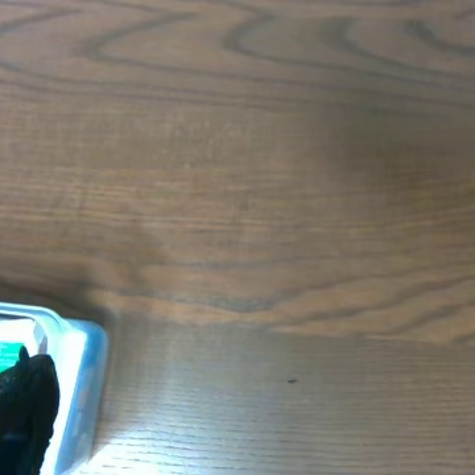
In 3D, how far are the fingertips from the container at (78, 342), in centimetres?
26.2

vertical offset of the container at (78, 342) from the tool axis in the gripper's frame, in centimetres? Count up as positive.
-12.9

